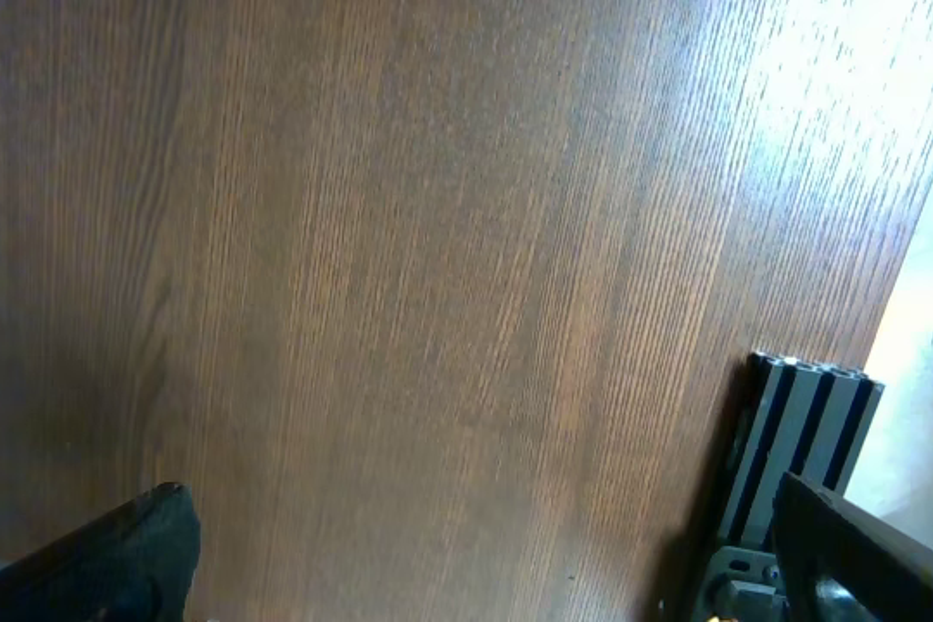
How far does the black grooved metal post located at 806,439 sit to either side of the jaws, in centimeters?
Maybe 18.0 centimeters to the right.

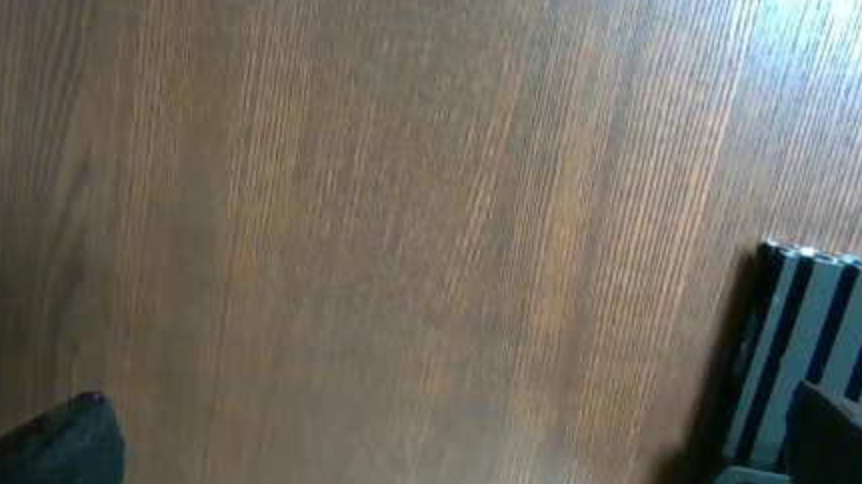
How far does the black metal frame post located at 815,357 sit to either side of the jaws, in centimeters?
Maybe 17.7 centimeters to the right.

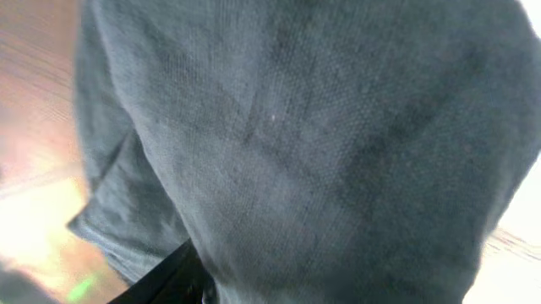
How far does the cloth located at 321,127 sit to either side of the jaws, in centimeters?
Maybe 2.0 centimeters to the right.

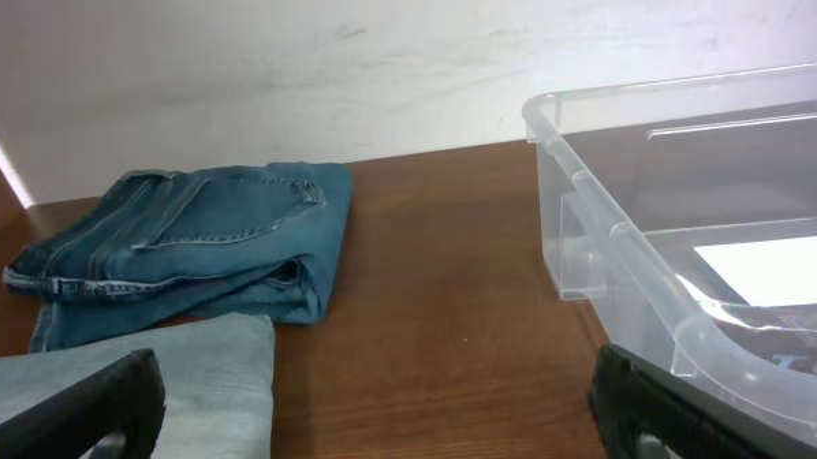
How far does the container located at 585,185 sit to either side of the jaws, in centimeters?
Maybe 10.6 centimeters to the right.

